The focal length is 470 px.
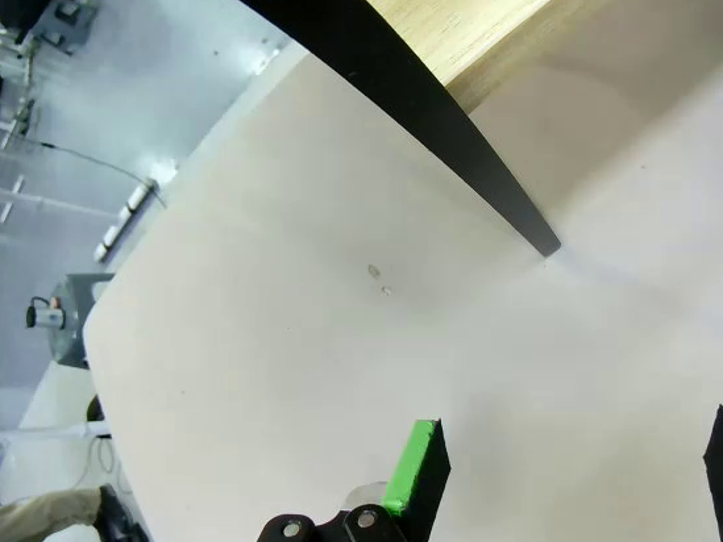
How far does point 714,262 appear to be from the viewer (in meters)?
0.189

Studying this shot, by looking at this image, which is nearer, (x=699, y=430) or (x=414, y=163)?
(x=699, y=430)

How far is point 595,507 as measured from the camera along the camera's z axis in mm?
192

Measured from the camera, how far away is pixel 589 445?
0.200 metres

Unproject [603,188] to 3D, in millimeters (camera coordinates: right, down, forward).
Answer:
(121, -43, 217)

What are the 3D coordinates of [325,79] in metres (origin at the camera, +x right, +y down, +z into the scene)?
(-0.024, -0.125, 0.294)

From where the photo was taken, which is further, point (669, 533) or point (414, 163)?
point (414, 163)

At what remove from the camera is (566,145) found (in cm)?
22.7

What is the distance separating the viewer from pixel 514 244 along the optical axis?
23.1 centimetres

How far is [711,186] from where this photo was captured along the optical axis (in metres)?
0.195

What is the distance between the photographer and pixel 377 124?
0.893 ft

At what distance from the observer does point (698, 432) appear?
0.587ft

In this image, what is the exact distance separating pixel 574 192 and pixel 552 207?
0.014 metres

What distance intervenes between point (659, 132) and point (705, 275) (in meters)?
0.078

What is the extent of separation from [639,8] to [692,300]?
0.578 ft

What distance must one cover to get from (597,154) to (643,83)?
0.054 meters

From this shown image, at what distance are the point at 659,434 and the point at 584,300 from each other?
76mm

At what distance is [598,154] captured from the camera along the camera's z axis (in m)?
0.220

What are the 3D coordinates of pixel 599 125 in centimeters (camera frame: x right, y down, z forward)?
(12.4, -7.9, 22.2)
